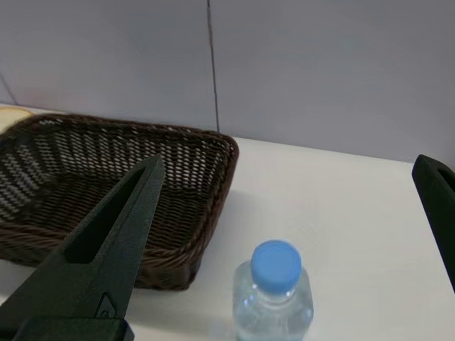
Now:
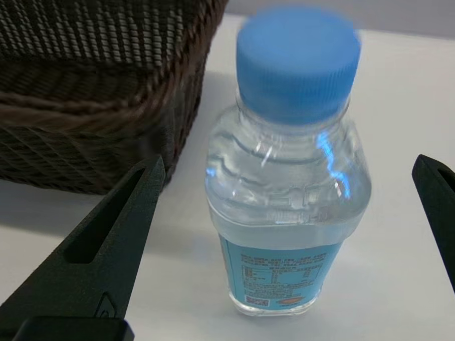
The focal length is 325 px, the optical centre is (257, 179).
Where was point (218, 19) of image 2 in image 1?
[232, 173]
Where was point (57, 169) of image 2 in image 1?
hidden
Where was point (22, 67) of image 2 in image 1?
[85, 184]
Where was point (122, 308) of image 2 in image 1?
on the gripper
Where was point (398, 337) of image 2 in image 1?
out of view
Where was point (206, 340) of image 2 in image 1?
out of view
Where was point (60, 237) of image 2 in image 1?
hidden
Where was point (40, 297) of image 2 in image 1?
on the gripper
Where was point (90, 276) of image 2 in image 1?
on the gripper
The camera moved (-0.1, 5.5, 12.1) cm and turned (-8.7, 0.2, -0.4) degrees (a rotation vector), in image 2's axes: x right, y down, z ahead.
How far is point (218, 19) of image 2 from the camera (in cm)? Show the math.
Same point in image 1: (232, 173)
Lens distortion: small
Without the rotation = (232, 173) rotated by (8.7, -0.2, 0.4) degrees = (231, 123)
Parallax in y = 123 - 19 = 104 px
Pixels from centre = 123 - 179 = -56 px
Depth = (focal length · move down - pixels from centre · move ahead) / parallax = (325 · 5.5 - (-56) · 12.1) / 104 = (1787.5 - (-677.6)) / 104 = 2465.1 / 104 = 23.7 cm
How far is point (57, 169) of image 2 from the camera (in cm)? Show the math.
Same point in image 1: hidden, so can't triangulate
Depth by eye ≈ 21.5 cm
